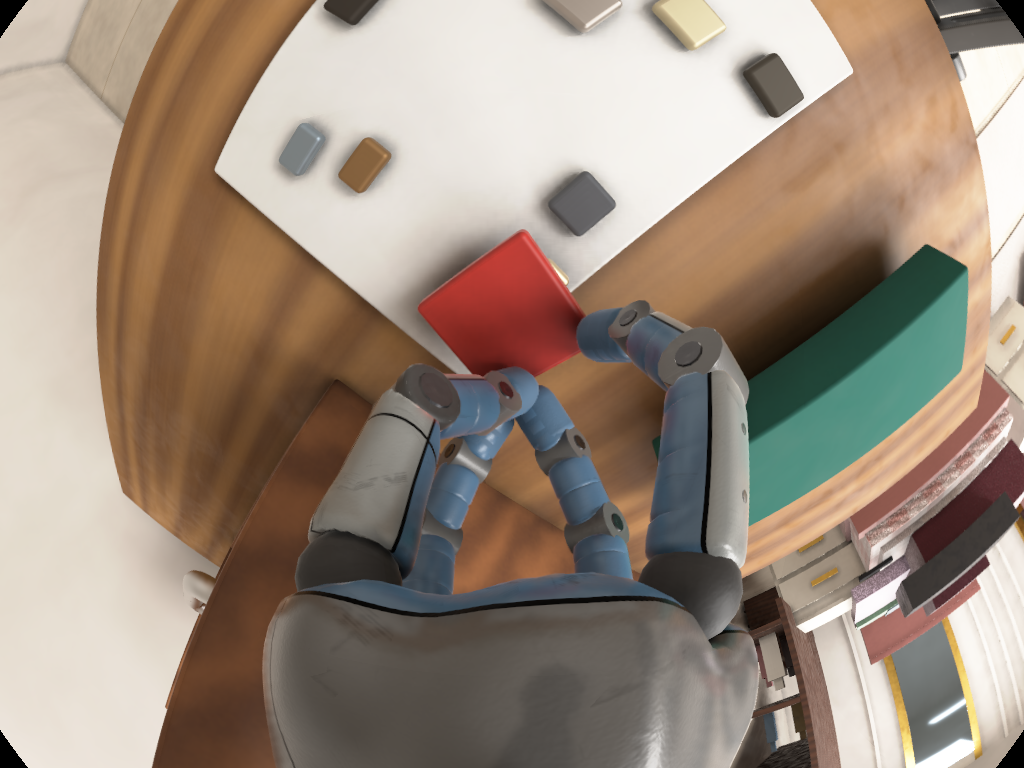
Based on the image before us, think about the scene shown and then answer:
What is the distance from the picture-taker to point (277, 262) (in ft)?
0.446

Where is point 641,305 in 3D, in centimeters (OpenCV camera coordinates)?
(3.3, -2.0, 9.0)

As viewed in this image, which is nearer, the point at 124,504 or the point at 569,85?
the point at 569,85

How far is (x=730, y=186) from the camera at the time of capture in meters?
0.109

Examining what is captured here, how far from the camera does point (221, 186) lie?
0.113 m

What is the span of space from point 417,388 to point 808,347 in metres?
0.155

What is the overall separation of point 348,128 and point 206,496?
35.4 centimetres

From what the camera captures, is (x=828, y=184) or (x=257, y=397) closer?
(x=828, y=184)

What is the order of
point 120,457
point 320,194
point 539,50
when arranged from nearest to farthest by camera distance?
1. point 539,50
2. point 320,194
3. point 120,457

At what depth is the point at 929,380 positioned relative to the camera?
9.8cm

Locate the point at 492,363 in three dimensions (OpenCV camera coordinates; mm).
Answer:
(-7, -7, 126)

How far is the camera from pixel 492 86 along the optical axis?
9.1cm

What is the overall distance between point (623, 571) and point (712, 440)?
56 mm

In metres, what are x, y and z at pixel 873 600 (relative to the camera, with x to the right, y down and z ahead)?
(1.861, 1.115, 1.021)

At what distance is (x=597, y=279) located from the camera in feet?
0.448

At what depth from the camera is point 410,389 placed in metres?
0.071

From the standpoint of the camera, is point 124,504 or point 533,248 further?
point 124,504

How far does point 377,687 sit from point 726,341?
0.171 metres

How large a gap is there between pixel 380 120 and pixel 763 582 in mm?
3201

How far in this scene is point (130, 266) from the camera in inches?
5.18

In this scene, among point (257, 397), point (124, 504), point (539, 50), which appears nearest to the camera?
point (539, 50)

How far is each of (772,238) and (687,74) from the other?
2.90 inches

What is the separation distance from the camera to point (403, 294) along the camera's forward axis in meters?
0.136
